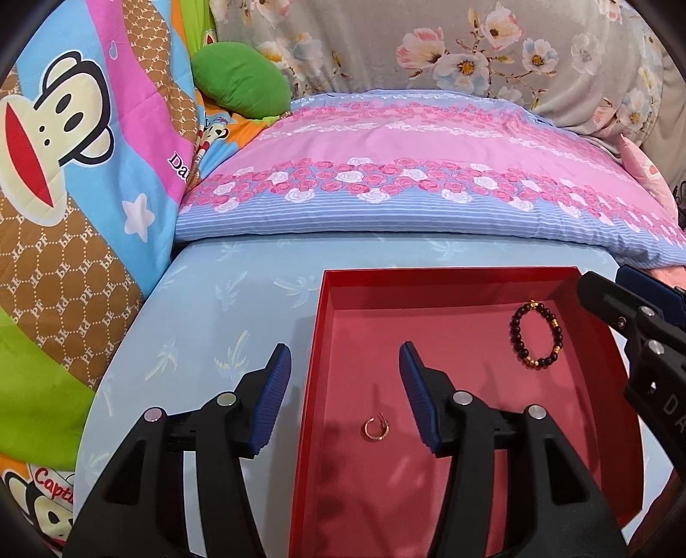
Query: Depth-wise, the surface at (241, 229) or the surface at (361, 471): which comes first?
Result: The surface at (361, 471).
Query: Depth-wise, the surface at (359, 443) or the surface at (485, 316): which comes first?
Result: The surface at (359, 443).
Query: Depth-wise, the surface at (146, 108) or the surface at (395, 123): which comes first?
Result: The surface at (146, 108).
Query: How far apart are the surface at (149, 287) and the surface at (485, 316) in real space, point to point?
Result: 37.9 centimeters.
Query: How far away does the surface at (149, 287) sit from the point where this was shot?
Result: 27.1 centimeters.
